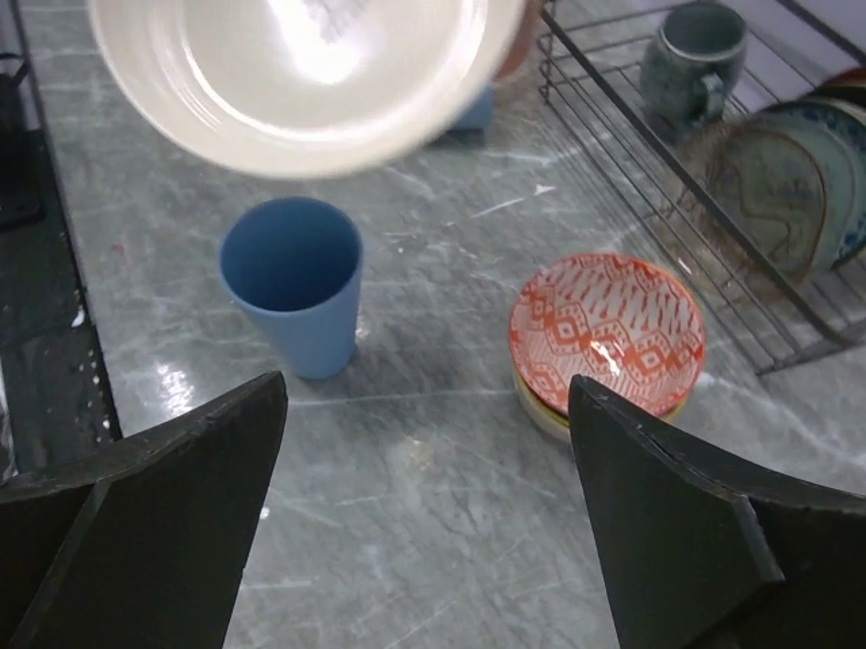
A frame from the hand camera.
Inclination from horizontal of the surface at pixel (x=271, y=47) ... 20 degrees
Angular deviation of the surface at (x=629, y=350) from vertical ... 61 degrees
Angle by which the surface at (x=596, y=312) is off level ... 35 degrees
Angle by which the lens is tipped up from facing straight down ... 28 degrees
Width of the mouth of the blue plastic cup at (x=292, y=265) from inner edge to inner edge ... 3 inches
